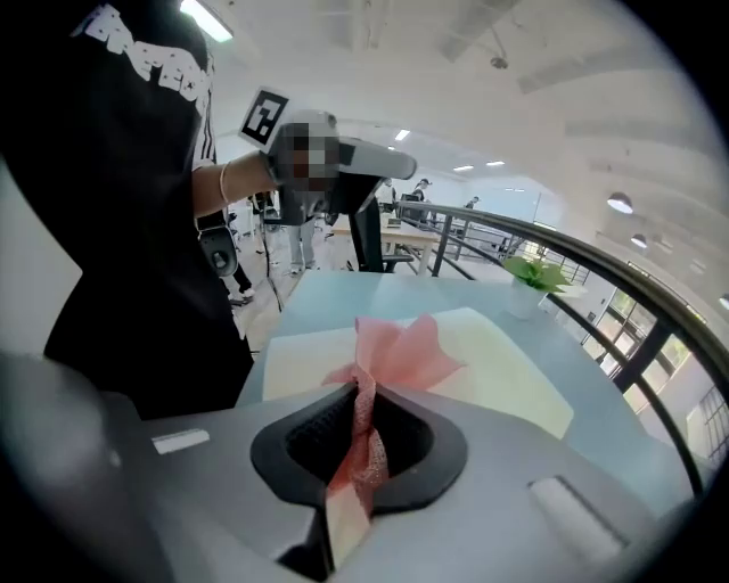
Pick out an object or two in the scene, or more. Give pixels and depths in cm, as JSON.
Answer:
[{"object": "board", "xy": [513, 370], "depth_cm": 16.0}, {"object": "pink cloth", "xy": [393, 354], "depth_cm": 11.9}]

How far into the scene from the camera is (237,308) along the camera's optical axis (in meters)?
1.559

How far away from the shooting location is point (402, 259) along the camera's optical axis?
3.586 feet

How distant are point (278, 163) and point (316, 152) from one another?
1.47 inches

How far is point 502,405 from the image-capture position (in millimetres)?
125

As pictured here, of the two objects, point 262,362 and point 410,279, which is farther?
point 410,279

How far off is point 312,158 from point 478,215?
113.3 centimetres

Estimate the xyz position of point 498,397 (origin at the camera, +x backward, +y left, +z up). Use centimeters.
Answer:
(-13.3, -14.0, -10.6)

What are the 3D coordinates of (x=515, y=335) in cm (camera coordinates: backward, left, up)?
(-31.5, -35.5, -9.4)

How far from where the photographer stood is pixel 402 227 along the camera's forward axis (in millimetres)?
1557

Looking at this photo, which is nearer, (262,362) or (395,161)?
(395,161)

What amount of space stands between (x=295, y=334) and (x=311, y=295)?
0.423 feet

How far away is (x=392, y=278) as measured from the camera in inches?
20.11

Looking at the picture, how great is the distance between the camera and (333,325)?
0.312 m

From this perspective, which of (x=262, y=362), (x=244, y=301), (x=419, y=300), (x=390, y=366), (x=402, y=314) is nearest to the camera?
(x=390, y=366)

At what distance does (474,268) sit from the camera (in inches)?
125.06

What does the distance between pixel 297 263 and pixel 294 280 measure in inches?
13.57

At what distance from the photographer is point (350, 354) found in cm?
18.0
